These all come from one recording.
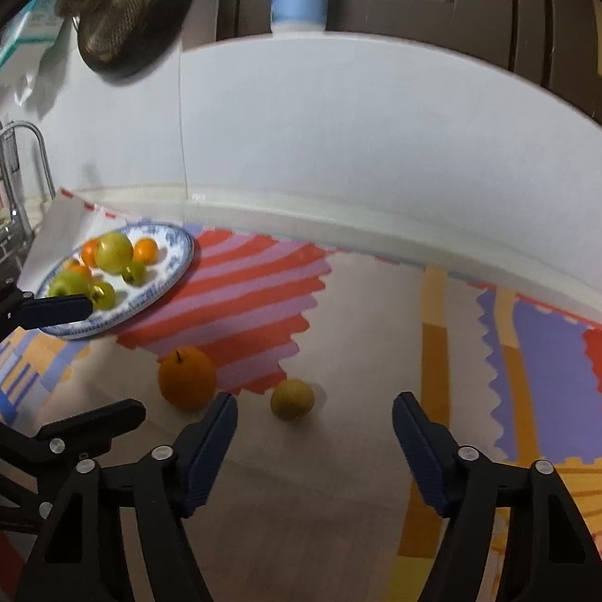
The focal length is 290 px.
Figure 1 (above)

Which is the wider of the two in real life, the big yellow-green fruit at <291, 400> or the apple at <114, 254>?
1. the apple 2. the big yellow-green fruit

1

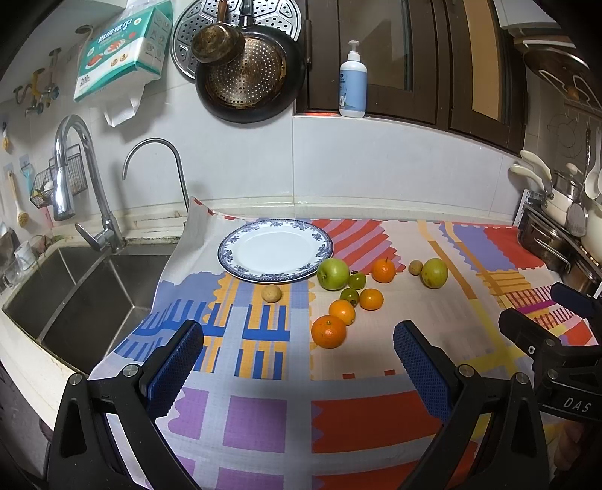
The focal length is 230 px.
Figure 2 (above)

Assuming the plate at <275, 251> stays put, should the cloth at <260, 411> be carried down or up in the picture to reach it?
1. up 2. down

1

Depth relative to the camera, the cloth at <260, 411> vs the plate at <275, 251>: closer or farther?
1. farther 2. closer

2

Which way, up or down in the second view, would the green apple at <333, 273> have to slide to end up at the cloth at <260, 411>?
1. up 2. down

2

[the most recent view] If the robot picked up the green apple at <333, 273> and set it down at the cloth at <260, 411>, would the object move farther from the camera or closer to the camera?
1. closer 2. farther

1

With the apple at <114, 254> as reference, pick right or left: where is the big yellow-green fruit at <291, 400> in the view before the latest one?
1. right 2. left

1

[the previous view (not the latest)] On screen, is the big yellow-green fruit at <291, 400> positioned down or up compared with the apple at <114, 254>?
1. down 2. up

1

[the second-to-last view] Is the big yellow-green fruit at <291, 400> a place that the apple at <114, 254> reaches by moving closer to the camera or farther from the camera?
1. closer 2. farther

1

